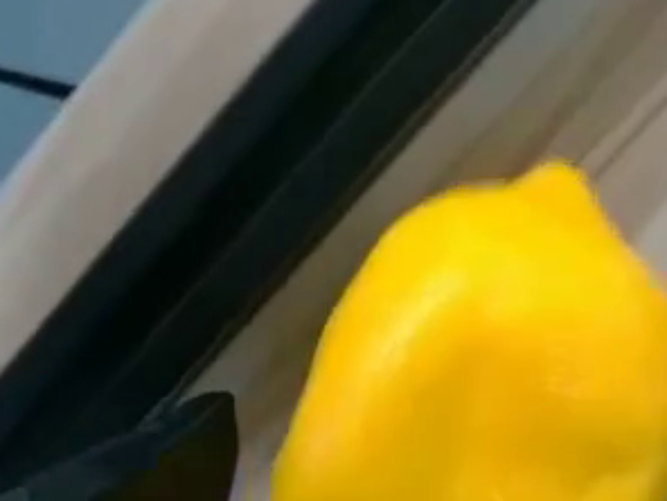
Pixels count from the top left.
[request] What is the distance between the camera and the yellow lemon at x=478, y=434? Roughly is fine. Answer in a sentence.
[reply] In camera coordinates, the yellow lemon at x=478, y=434 has a depth of 7 cm.
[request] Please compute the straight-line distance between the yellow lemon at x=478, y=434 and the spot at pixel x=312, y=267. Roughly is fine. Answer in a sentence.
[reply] The Euclidean distance from the yellow lemon at x=478, y=434 to the spot at pixel x=312, y=267 measures 6 cm.
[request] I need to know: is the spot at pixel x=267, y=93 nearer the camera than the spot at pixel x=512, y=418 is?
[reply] No
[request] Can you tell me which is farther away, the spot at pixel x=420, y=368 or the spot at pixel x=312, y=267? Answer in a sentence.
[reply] As for the spot at pixel x=420, y=368 and the spot at pixel x=312, y=267, the farther away is the spot at pixel x=312, y=267.
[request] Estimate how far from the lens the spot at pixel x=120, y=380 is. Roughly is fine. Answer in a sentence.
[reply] Relative to the camera, the spot at pixel x=120, y=380 sits at a depth of 12 cm.
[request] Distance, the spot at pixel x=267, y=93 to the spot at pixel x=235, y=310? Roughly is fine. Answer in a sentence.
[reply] The vector from the spot at pixel x=267, y=93 to the spot at pixel x=235, y=310 has a length of 4 cm.
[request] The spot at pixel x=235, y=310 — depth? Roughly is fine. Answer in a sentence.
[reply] The distance from the camera to the spot at pixel x=235, y=310 is 12 cm.
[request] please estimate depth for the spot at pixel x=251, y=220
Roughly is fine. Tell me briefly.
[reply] The depth of the spot at pixel x=251, y=220 is 11 cm.
